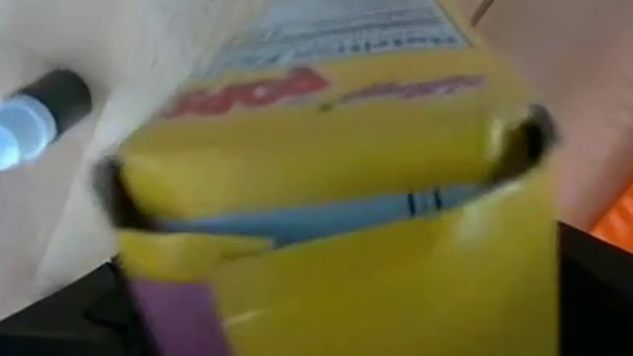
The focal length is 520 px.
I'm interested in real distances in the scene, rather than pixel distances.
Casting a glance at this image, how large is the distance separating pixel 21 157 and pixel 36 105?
16 millimetres

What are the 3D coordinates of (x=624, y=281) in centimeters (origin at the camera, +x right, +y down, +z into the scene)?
(4.1, 1.4, 7.0)

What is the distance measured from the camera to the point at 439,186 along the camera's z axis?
0.174ft

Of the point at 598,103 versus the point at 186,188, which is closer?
the point at 186,188

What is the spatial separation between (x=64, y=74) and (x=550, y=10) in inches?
6.01

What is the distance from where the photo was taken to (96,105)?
0.564 ft

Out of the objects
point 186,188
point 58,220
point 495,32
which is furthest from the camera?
point 58,220

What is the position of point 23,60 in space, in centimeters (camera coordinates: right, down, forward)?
(-9.5, -3.8, 16.6)

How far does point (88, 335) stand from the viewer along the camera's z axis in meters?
0.055

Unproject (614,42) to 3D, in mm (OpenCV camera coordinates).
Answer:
(91, -41, 155)

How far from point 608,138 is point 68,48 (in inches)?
6.99

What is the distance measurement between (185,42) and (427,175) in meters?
0.127

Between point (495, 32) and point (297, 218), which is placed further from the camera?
point (495, 32)

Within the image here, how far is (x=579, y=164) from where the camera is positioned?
0.572 feet

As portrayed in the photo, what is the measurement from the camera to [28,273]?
8.06 inches

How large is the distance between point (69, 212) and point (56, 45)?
6.2 centimetres

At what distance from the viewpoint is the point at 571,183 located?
0.177 m

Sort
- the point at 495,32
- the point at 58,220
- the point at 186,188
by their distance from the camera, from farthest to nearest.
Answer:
the point at 58,220
the point at 495,32
the point at 186,188

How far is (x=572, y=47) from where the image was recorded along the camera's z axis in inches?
6.16

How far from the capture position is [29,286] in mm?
208

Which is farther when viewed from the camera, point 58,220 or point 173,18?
point 58,220

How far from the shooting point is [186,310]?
0.054 m
